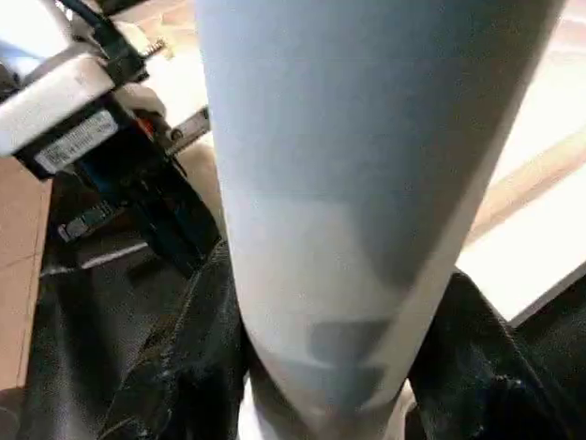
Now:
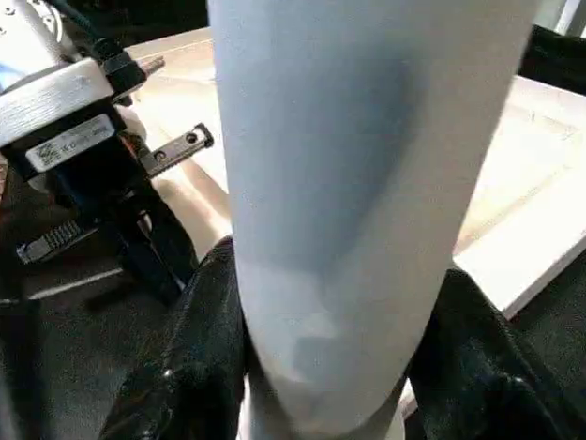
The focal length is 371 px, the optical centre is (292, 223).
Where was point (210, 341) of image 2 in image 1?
on the gripper
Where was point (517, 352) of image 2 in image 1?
on the gripper
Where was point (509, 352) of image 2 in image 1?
on the gripper
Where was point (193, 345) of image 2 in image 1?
on the gripper
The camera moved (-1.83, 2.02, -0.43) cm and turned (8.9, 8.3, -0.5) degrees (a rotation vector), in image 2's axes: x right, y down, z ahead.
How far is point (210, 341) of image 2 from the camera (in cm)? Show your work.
Same point in image 1: it moves with the camera, so can't triangulate
Depth by eye ≈ 6.4 cm
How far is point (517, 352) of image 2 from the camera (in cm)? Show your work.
Same point in image 1: it moves with the camera, so can't triangulate
Depth by eye ≈ 6.1 cm
